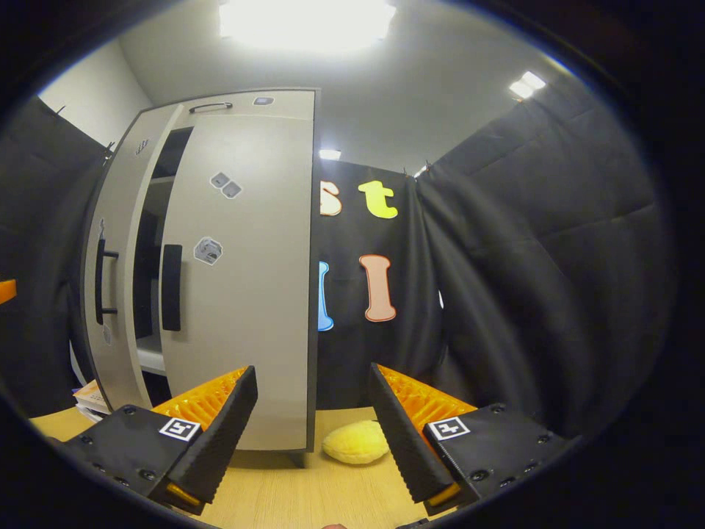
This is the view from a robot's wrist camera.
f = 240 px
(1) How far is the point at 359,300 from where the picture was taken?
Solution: Close to 94.4 centimeters.
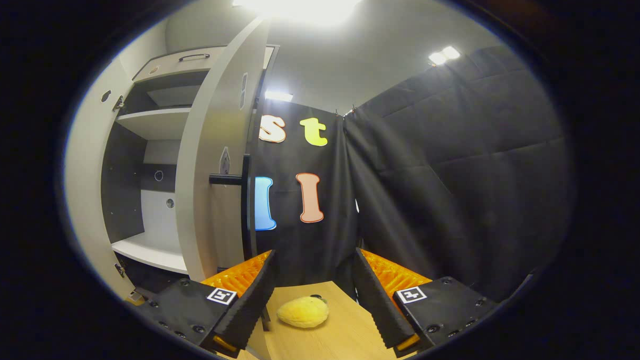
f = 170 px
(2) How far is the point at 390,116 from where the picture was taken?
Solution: Close to 90.4 centimeters.
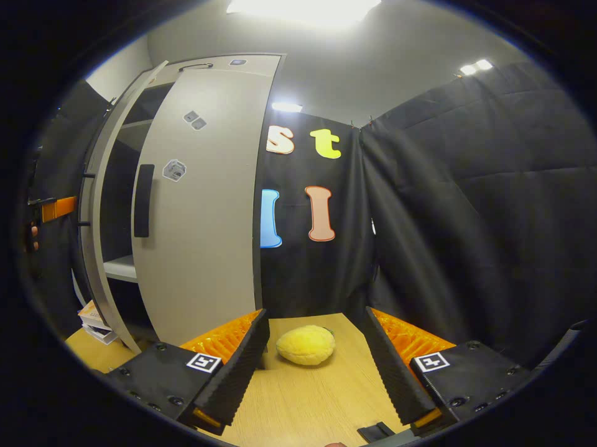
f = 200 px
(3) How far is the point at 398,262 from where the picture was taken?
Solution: Close to 84.3 centimeters.
